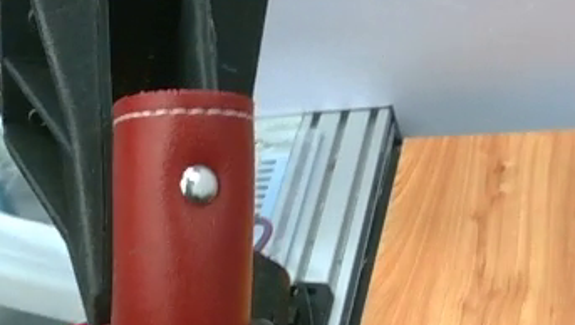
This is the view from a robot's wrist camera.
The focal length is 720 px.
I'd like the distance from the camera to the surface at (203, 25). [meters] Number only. 0.162
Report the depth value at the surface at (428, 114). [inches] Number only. 29.1
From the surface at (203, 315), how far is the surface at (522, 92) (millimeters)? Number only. 617
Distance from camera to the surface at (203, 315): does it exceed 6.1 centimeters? yes
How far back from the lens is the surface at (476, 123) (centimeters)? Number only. 73.1
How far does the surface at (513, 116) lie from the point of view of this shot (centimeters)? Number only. 71.3
